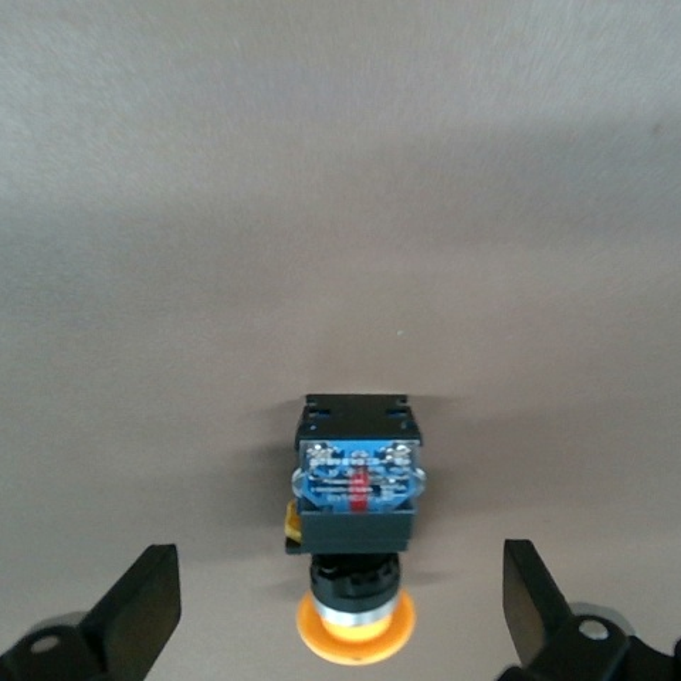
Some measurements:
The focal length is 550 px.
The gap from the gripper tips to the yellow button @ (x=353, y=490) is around 2.8 centimetres.
